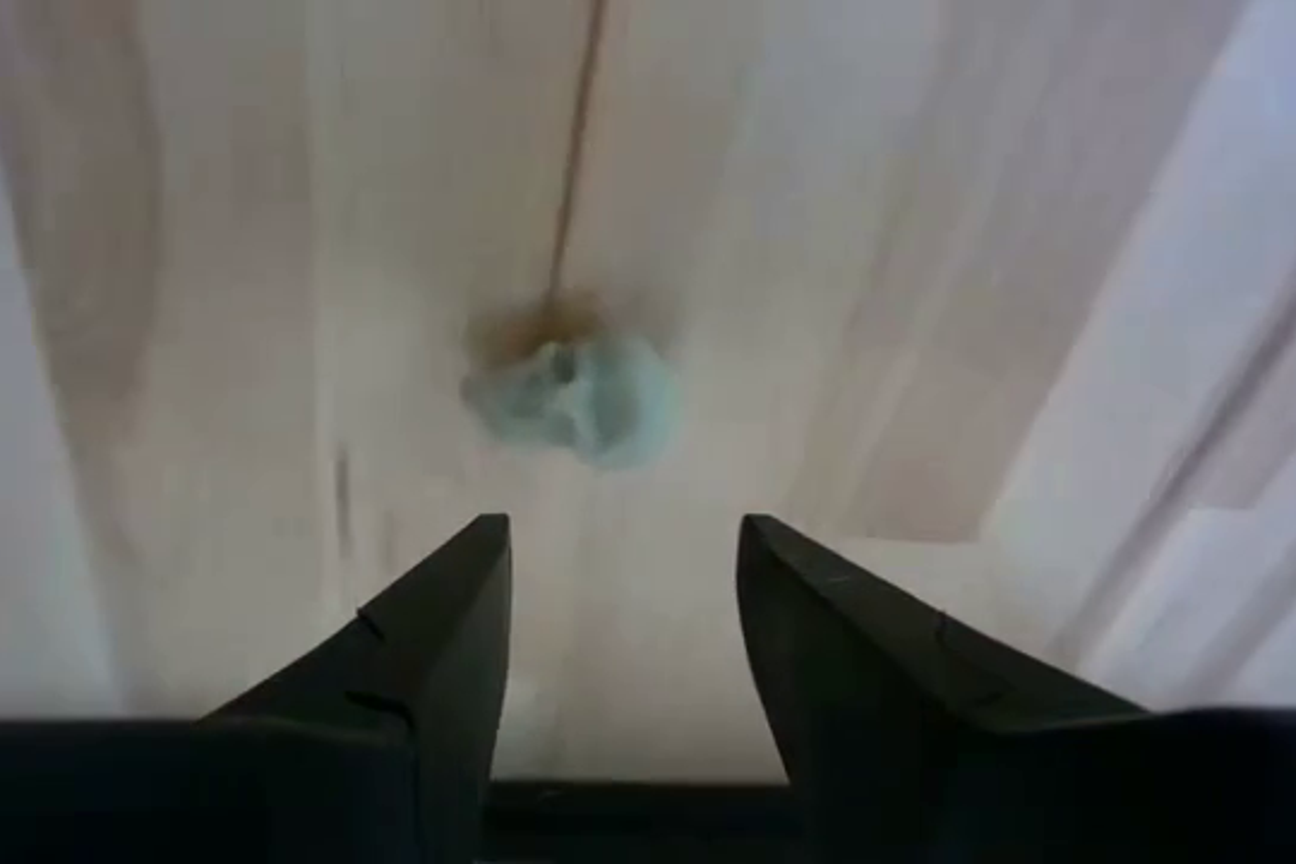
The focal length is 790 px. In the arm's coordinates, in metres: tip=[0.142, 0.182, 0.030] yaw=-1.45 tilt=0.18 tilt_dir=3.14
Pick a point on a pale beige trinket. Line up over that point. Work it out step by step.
Pale beige trinket: at (579, 399)
Spot straight below the gripper: (632, 469)
Error right in the image ≈ -0.009 m
Error up in the image ≈ 0.014 m
Image right, in the arm's axes = (cos(yaw), sin(yaw)) = (cos(-1.45), sin(-1.45)) = (0.121, -0.993)
Image up, in the arm's axes = (-sin(yaw), cos(yaw)) = (0.993, 0.121)
Move = error right × image right + error up × image up = -0.009 × (0.121, -0.993) + 0.014 × (0.993, 0.121) = (0.013, 0.011) m
Target = tip + move = (0.142, 0.182) + (0.013, 0.011) = (0.155, 0.193) m
Distance to move = √(0.013² + 0.011²) = 0.017 m
Lined up already (within 0.02 m)? 0.017 < 0.02, so yes
